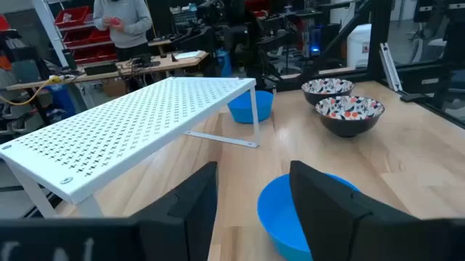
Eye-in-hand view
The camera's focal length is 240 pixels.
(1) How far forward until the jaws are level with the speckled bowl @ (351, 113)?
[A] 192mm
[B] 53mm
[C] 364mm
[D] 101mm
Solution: C
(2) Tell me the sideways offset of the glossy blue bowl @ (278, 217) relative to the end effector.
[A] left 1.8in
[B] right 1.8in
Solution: B
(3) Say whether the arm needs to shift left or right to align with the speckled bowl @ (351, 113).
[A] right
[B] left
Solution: A
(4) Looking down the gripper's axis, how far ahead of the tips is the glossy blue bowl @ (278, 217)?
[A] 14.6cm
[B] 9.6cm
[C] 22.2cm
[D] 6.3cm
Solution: A
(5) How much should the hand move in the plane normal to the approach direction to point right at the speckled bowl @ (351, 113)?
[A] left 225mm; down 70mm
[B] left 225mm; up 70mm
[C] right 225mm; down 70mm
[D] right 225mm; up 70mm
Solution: C
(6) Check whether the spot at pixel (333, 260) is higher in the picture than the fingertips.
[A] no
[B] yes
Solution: A
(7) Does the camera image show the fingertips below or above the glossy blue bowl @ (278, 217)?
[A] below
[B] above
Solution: B
